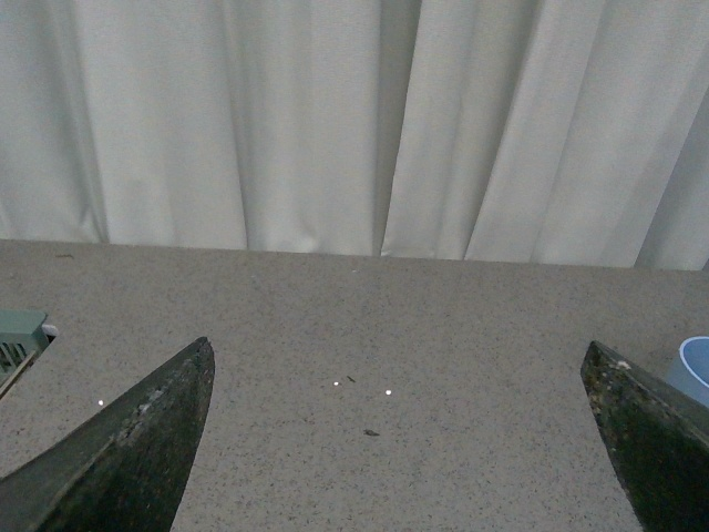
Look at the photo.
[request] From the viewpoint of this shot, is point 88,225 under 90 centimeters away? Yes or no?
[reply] Yes.
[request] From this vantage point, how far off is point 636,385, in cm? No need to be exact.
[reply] Maybe 8 centimeters.
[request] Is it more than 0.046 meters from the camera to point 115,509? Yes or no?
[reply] Yes.
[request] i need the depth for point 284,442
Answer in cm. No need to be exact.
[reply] Roughly 39 centimeters.
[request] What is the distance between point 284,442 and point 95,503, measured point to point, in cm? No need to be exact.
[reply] Close to 35 centimeters.
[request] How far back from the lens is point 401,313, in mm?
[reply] It's roughly 556 millimeters from the lens.
